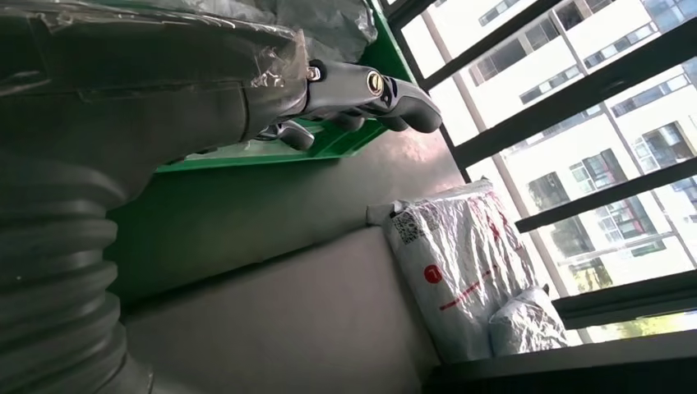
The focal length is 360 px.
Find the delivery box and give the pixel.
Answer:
(330, 139)

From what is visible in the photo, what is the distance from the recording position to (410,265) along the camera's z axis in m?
0.390

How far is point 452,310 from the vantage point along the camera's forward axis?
378mm

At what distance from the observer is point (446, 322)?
1.233 feet

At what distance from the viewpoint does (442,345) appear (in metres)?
0.375

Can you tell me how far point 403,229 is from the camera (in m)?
0.399
